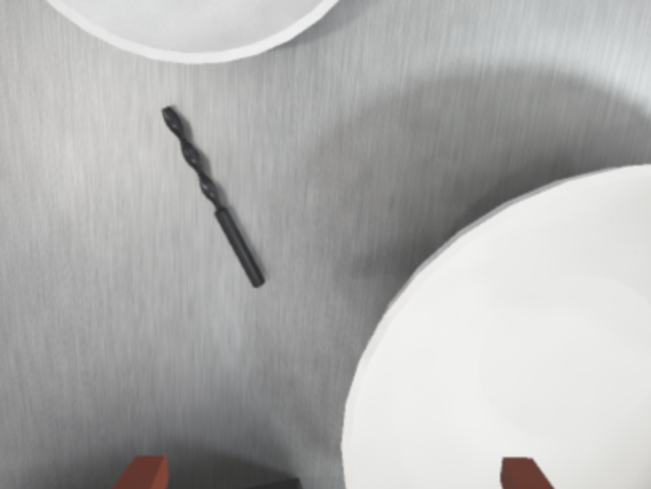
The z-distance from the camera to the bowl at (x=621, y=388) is 0.229 meters.
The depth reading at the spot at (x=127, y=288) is 0.225 meters.
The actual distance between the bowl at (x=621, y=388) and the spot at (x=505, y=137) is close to 0.120 meters.
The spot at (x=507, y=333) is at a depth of 0.221 meters.
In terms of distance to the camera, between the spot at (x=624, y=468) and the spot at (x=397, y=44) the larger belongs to the spot at (x=624, y=468).
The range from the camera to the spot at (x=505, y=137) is 0.197 meters.
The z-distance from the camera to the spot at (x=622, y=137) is 0.196 meters.
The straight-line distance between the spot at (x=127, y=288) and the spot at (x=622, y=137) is 0.201 meters.
